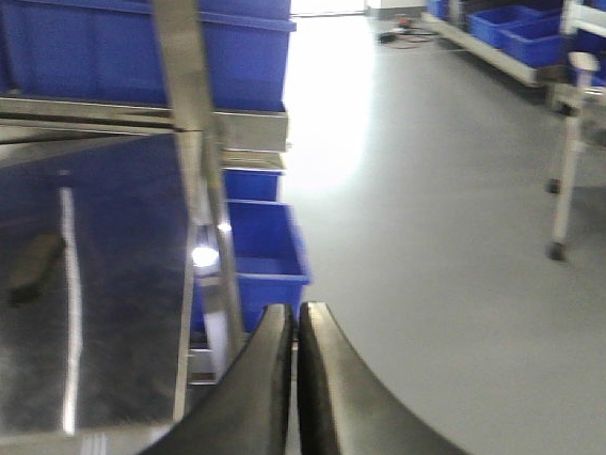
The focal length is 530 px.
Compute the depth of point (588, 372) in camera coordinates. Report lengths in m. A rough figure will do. Approx. 1.46 meters.
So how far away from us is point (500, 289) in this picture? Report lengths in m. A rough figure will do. Approx. 1.77 meters.
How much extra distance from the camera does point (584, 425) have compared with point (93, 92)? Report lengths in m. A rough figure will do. Approx. 0.44 meters.
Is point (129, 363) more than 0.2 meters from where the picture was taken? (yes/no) Yes.
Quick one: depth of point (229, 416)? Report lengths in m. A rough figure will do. Approx. 0.07 meters.
